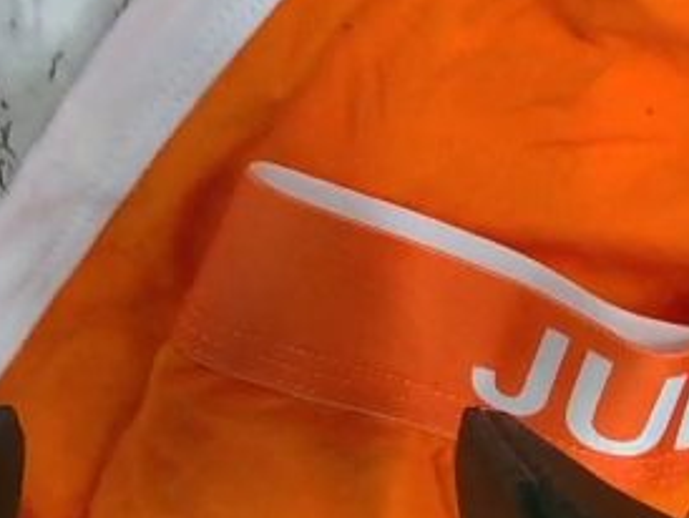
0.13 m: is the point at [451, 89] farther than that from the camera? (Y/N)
Y.
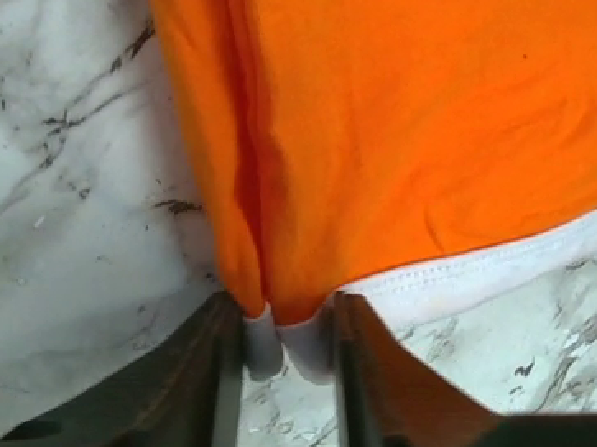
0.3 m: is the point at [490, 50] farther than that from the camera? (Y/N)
N.
